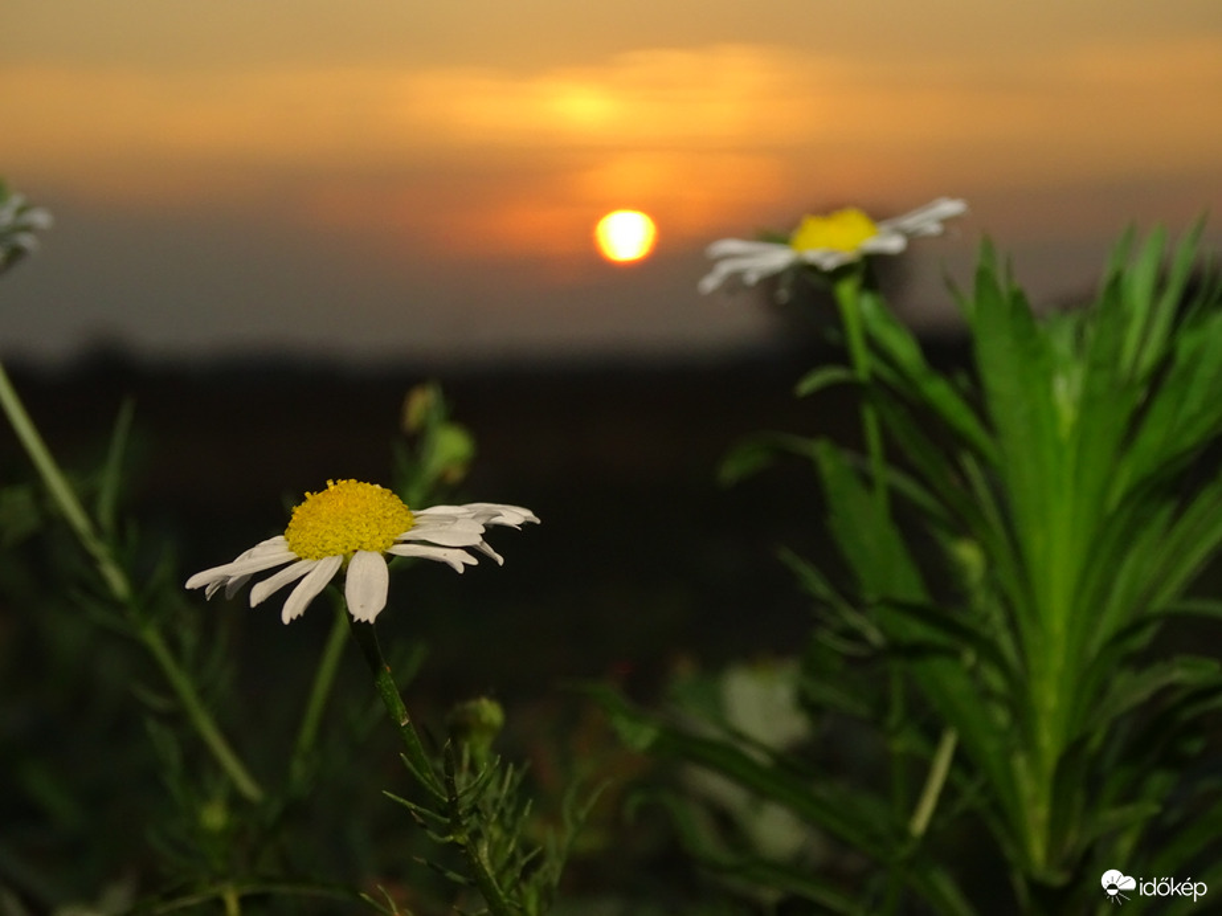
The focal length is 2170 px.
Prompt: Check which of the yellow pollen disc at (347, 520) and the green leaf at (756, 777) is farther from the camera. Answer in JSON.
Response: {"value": "green leaf"}

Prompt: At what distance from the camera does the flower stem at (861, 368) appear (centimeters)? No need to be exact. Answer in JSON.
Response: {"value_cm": 18}

